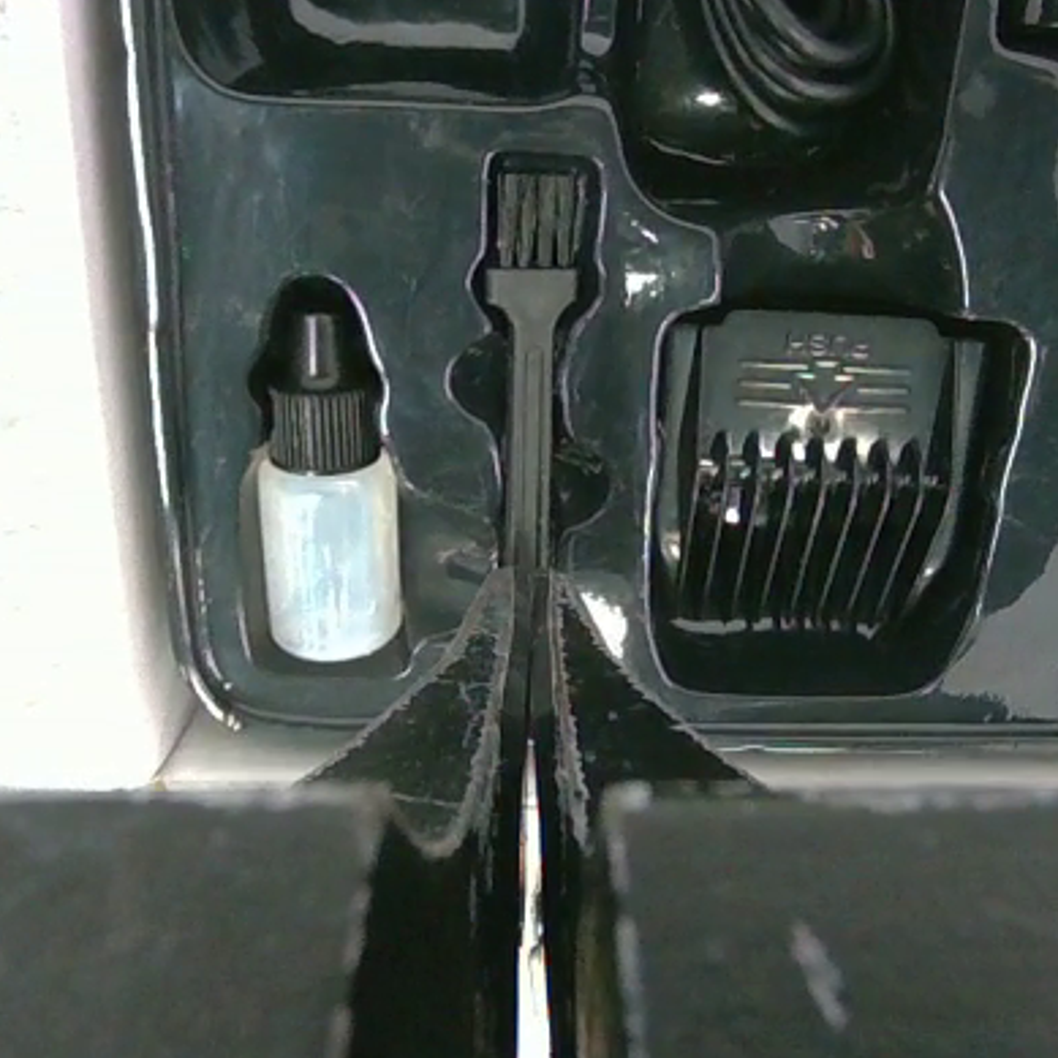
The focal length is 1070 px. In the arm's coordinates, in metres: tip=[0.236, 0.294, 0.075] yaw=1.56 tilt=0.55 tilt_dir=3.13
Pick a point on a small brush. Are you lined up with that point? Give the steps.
Small brush: pixel (531, 278)
Going straight down, the gripper lands at: (533, 566)
Error right in the image ~ 0.001 m
Error up in the image ~ 0.043 m
Image right, in the arm's axes = (cos(yaw), sin(yaw)) = (cos(1.56), sin(1.56)) = (0.011, 1.000)
Image up, in the arm's axes = (-sin(yaw), cos(yaw)) = (-1.000, 0.011)
Move = error right * image right + error up * image up = 0.001 * (0.011, 1.000) + 0.043 * (-1.000, 0.011) = (-0.043, 0.001) m
New position = tip + move = (0.236, 0.294) + (-0.043, 0.001) = (0.193, 0.295) m
Length of the move = sqrt((-0.043)**2 + 0.001**2) = 0.043 m
Lined up (within 0.02 m)? 0.043 >= 0.02, so no
